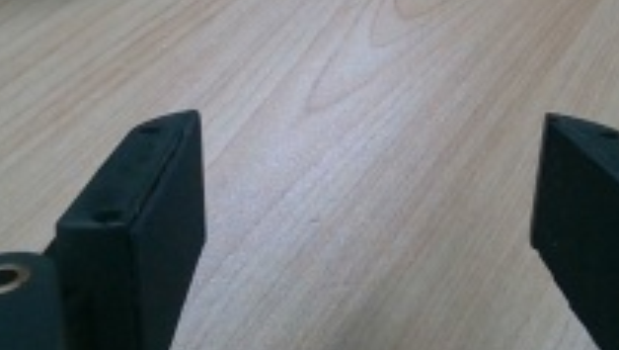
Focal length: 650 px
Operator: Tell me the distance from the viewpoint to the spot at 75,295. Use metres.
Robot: 0.073 m.
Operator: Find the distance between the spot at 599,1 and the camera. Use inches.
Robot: 7.8 in.
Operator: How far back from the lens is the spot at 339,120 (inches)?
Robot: 6.7 in.
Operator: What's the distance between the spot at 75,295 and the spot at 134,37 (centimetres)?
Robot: 13.1 cm.
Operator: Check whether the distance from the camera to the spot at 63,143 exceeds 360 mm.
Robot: No.
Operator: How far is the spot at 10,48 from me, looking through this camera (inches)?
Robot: 7.3 in.
